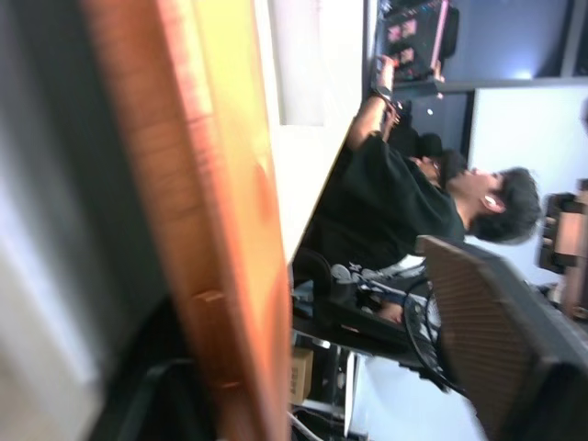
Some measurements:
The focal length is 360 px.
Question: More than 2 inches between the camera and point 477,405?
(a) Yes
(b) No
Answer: a

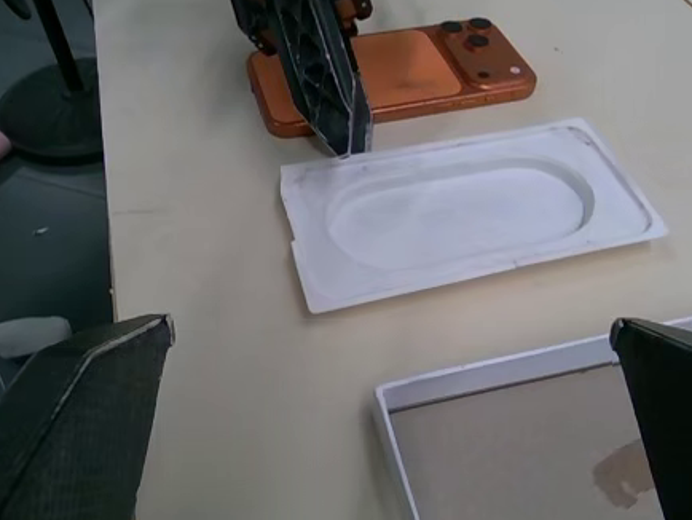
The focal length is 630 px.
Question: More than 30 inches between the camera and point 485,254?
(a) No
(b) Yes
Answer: a

